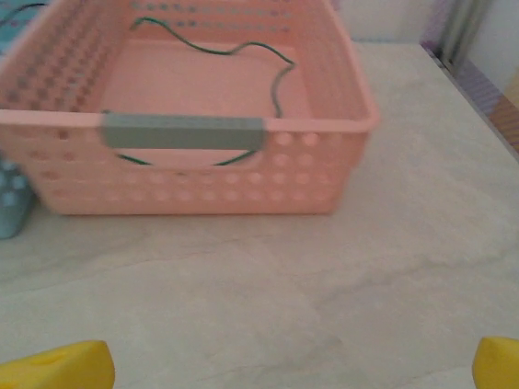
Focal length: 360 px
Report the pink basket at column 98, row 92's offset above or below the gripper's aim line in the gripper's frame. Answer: Up 3.5 centimetres.
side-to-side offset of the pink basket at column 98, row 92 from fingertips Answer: Left 16.9 centimetres.
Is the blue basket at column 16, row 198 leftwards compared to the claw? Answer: Yes.
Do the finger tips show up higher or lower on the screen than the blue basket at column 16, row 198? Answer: Lower.
